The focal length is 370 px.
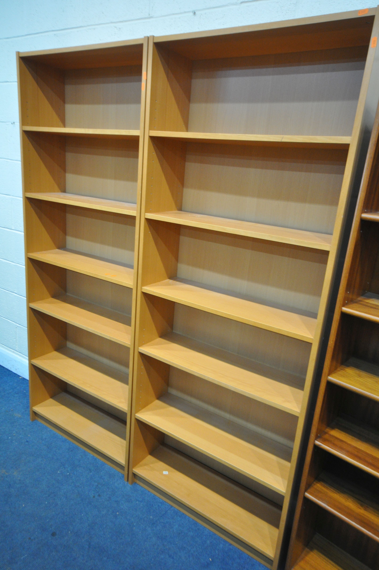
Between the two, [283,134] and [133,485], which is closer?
[283,134]

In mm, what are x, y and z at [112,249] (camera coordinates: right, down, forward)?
(-464, -218, 2264)

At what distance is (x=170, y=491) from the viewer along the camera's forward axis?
199cm

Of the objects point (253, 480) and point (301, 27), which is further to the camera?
point (253, 480)

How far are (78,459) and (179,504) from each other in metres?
0.69

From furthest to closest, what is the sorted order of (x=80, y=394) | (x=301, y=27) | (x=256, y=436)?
(x=80, y=394) > (x=256, y=436) > (x=301, y=27)

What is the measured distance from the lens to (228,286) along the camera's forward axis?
1.88 metres

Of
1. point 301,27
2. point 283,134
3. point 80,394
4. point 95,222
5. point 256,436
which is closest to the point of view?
point 301,27

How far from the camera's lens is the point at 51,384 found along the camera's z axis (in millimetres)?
2674

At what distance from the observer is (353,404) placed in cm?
159

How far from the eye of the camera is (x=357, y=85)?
55.7 inches

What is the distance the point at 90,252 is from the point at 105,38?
120 centimetres

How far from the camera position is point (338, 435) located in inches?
57.9

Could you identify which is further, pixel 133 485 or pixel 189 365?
pixel 133 485

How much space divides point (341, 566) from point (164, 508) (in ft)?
2.88

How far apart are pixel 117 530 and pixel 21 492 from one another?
58 cm

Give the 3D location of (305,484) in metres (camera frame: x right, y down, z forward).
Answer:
(0.46, 0.79, 1.48)

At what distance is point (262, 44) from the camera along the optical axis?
145cm

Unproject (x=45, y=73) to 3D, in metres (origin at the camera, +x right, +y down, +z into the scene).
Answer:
(-0.82, -1.20, 2.12)

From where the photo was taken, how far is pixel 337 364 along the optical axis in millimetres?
1412

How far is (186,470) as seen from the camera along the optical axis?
215cm

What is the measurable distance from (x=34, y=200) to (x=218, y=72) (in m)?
1.26

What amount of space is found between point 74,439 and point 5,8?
2782 millimetres
